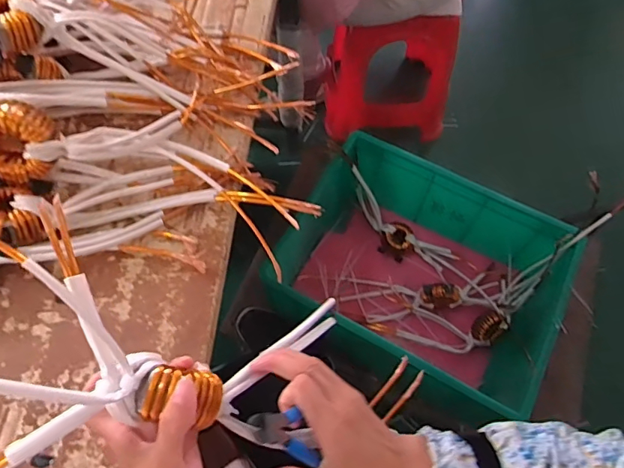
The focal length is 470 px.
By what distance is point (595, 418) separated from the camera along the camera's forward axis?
55.16 inches

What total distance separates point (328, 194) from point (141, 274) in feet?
2.037

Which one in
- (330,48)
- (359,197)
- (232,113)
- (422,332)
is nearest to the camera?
(232,113)

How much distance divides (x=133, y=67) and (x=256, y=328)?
613 mm

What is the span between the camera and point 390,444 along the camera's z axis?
38.3 centimetres

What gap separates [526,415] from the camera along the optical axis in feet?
2.474

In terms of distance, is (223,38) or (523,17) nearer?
(223,38)

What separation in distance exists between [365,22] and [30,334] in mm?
951

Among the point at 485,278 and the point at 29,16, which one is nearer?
the point at 29,16

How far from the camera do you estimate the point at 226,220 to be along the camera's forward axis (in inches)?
21.01

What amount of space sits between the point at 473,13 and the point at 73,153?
1.858 m

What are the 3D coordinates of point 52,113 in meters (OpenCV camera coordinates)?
(-0.317, -0.147, 0.576)

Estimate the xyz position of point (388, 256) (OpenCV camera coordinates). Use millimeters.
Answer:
(178, 53, 1094)

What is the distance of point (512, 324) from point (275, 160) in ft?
2.779

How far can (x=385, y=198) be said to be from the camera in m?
1.134

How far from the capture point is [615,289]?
1.269 m

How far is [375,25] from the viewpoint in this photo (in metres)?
1.129

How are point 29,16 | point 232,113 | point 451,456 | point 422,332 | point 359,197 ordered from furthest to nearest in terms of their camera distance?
point 359,197
point 422,332
point 232,113
point 29,16
point 451,456

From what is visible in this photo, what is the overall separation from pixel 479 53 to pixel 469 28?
311 millimetres

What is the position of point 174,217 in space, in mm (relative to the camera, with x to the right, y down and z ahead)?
(-158, -19, 541)

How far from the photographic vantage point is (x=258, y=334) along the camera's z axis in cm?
101.7

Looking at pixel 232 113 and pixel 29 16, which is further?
pixel 232 113

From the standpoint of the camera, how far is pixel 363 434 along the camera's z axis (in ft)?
1.196
